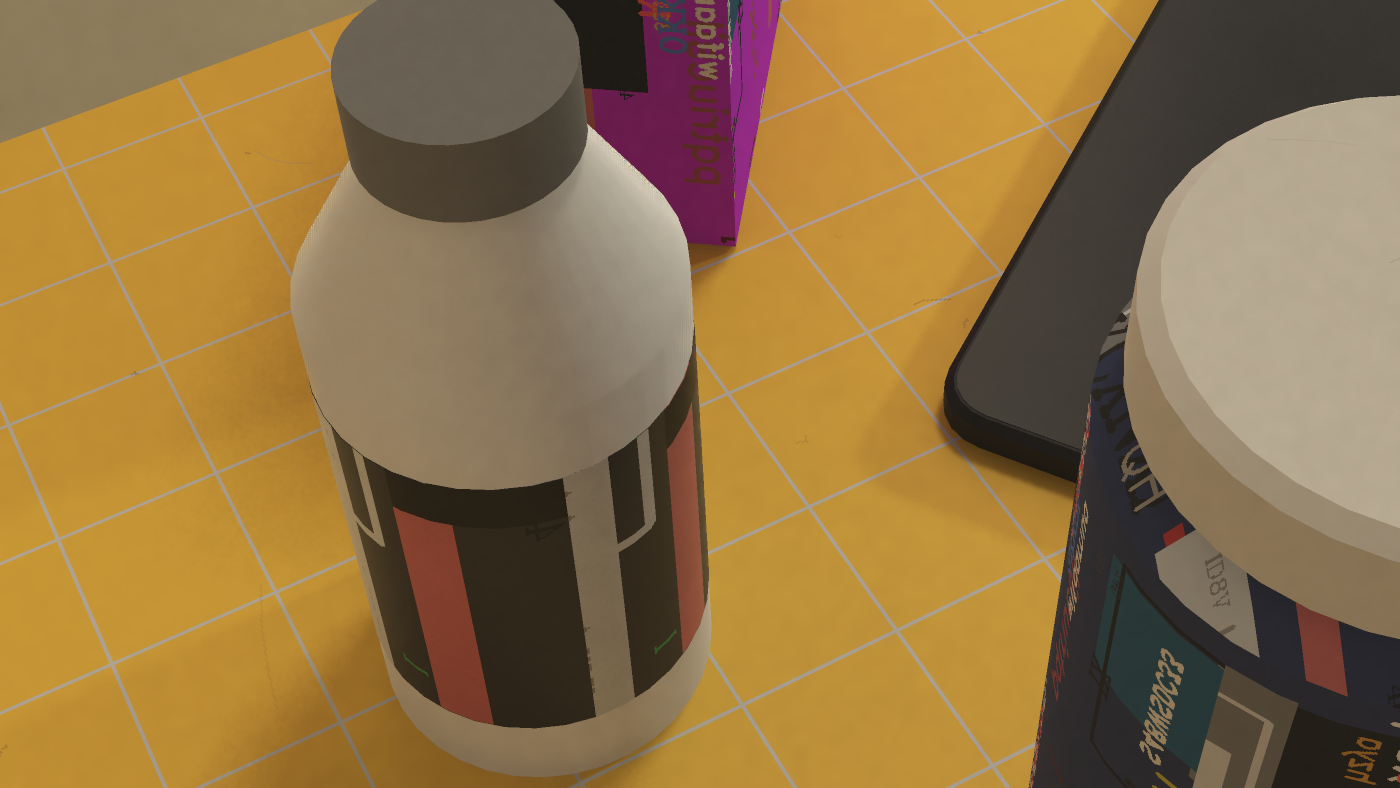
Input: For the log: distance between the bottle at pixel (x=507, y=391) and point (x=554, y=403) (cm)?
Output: 0.6
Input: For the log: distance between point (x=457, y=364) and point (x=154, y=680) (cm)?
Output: 11.5
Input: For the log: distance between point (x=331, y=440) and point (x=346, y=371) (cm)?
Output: 2.1
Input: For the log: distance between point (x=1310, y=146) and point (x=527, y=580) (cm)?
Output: 13.2
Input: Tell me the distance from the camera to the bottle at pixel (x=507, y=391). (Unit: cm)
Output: 28.0
